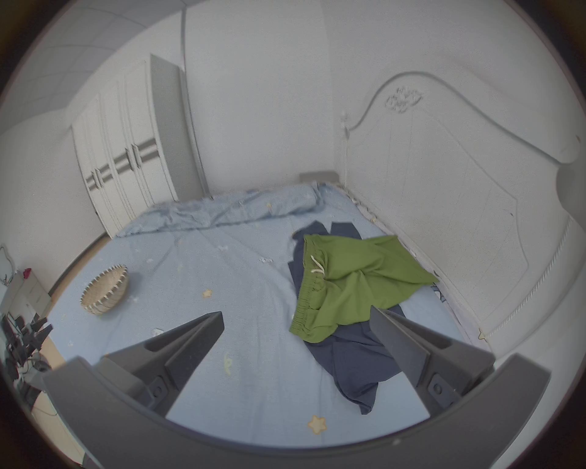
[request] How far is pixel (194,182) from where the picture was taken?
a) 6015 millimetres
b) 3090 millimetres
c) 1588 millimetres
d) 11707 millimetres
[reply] c
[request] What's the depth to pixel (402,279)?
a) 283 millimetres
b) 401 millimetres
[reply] b
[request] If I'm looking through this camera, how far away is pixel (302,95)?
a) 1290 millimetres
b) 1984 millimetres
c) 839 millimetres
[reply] a
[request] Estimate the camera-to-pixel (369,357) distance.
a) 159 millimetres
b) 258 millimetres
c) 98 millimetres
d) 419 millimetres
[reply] b
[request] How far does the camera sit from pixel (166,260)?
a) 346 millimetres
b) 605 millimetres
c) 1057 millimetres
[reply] b
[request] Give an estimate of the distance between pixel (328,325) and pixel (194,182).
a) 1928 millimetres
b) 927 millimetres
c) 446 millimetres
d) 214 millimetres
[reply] a
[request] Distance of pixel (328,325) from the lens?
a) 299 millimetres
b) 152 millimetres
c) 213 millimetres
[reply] a
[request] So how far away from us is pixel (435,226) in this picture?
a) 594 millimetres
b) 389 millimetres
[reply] b
